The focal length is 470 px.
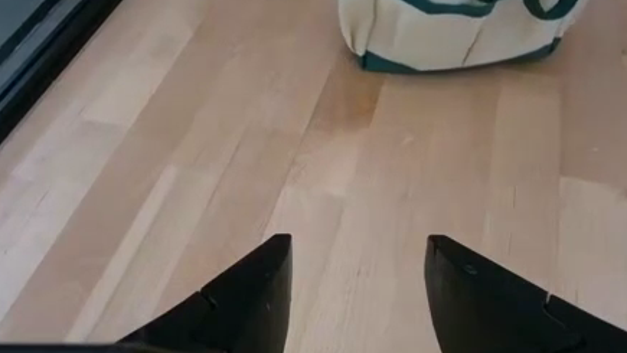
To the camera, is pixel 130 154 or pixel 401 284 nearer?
pixel 401 284

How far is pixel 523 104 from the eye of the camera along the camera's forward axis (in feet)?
1.210

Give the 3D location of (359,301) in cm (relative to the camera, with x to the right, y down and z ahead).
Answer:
(2.8, 7.7, 28.8)

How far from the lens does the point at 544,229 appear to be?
307mm

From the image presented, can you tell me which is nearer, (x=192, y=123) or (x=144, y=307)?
(x=144, y=307)

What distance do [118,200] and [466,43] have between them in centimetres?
28.5

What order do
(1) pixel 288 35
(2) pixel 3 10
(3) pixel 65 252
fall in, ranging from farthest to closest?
1. (2) pixel 3 10
2. (1) pixel 288 35
3. (3) pixel 65 252

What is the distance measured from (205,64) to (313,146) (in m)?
0.138

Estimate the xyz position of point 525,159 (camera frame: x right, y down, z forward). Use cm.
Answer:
(15.5, -1.3, 33.9)

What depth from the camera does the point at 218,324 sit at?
0.063 m

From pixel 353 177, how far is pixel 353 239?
50 millimetres

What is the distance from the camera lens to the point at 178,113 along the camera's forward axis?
0.386 metres

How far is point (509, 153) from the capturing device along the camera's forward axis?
13.49 inches

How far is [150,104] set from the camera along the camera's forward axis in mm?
395

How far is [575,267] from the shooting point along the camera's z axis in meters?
0.291

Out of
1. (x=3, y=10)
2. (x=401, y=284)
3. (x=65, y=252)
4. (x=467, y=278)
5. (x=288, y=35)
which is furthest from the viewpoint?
(x=3, y=10)

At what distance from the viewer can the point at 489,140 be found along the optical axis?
1.151ft

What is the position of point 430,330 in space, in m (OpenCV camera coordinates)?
(0.069, 0.091, 0.275)

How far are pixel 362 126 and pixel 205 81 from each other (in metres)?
0.145

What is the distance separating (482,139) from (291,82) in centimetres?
16.1

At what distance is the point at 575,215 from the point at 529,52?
0.449 ft

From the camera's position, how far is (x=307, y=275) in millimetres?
299

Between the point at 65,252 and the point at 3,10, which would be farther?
the point at 3,10
